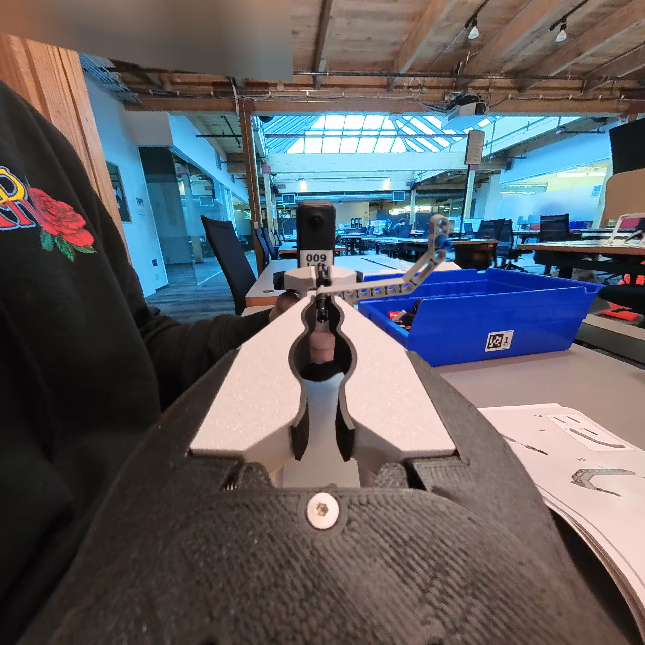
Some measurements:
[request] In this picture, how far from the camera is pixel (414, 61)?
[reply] 418.7 centimeters
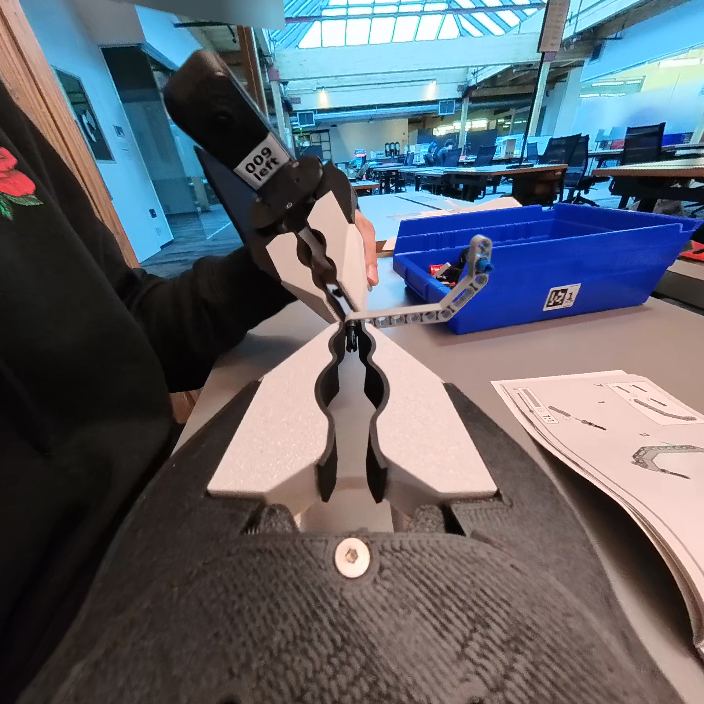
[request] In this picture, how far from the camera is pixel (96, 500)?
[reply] 18.1 centimeters
